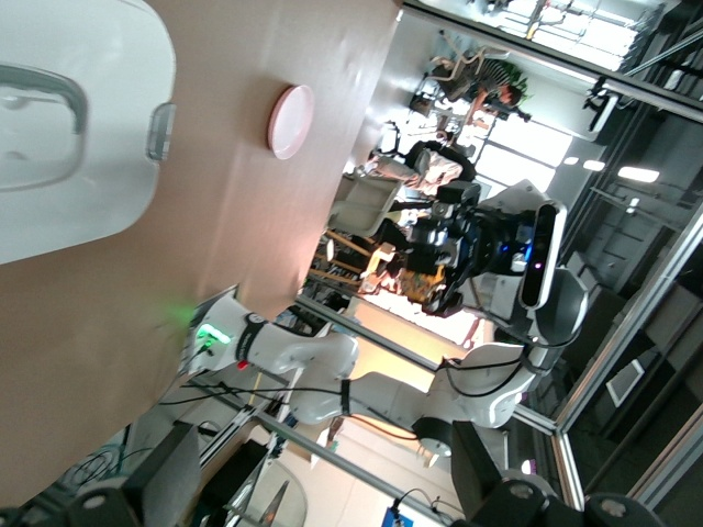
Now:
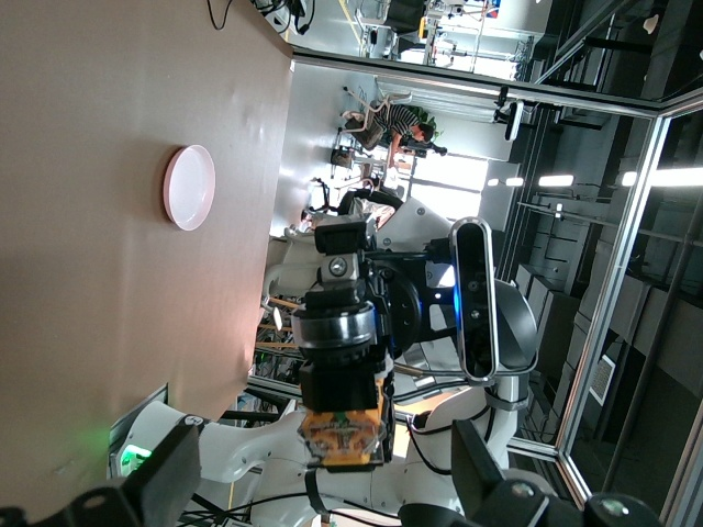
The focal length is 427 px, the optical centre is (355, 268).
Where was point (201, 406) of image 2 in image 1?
[258, 310]
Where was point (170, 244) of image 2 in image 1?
[265, 168]
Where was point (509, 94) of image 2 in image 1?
[605, 85]
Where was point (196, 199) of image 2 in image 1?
[293, 132]
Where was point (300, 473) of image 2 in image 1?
[337, 378]
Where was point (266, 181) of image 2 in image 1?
[351, 124]
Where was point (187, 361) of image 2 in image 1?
[255, 270]
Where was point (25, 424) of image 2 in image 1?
[146, 288]
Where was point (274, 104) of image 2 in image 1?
[374, 52]
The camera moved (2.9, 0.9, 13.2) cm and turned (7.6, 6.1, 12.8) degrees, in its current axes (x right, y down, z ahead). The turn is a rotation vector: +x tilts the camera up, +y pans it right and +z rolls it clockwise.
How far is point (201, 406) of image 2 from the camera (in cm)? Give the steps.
Match in image 1: (258, 310)
Lens distortion: small
With the camera's turn undone = (258, 310) rotated by (-7.6, -6.1, -12.8) degrees = (225, 397)
Shift in x = 225 − 201 = 24 px
Pixels from centre = 225 − 355 = -130 px
Depth = (focal length × move right − pixels from centre × move ahead) ÷ shift = (427 × 2.9 − (-130) × 13.2) ÷ 24 = (1238.3 − (-1716)) ÷ 24 = 2954.3 ÷ 24 = 123.1 cm
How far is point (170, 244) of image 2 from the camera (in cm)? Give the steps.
Match in image 1: (265, 168)
Lens distortion: small
With the camera's turn undone = (265, 168) rotated by (-7.6, -6.1, -12.8) degrees = (205, 251)
Shift in x = 205 − 170 = 35 px
Pixels from centre = 205 − 355 = -150 px
Depth = (focal length × move right − pixels from centre × move ahead) ÷ shift = (427 × 2.9 − (-150) × 13.2) ÷ 35 = (1238.3 − (-1980)) ÷ 35 = 3218.3 ÷ 35 = 92.0 cm
